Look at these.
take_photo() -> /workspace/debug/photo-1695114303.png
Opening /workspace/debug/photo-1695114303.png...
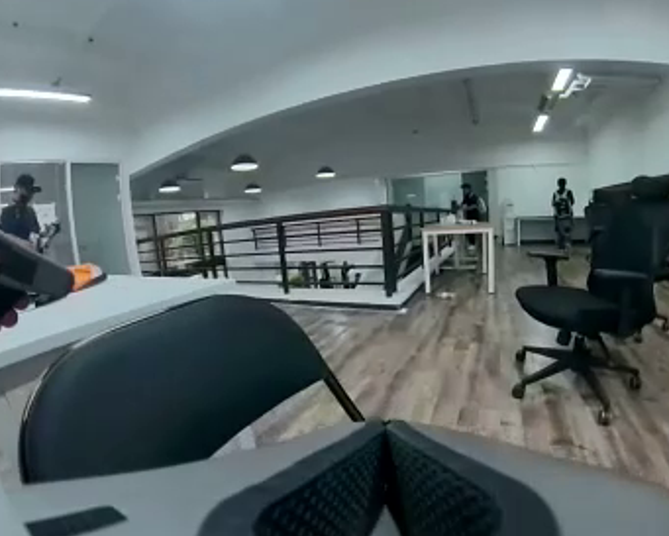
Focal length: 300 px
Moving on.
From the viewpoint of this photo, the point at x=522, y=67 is 200 cm away.
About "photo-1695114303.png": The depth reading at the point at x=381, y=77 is 255 cm.
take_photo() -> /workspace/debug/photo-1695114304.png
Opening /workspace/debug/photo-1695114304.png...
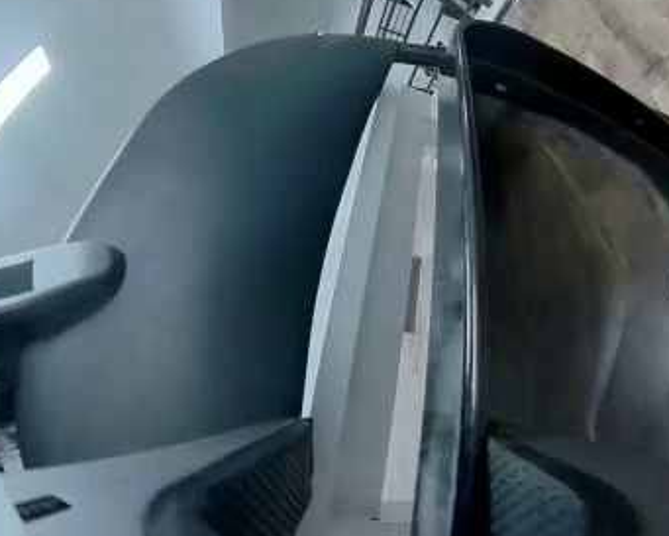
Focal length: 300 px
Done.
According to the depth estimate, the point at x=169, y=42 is 240 cm from the camera.
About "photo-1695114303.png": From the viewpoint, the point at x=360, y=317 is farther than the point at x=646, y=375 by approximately 175 cm.
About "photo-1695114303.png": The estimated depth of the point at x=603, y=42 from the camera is 151 cm.
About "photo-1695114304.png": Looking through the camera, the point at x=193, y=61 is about 263 cm away.
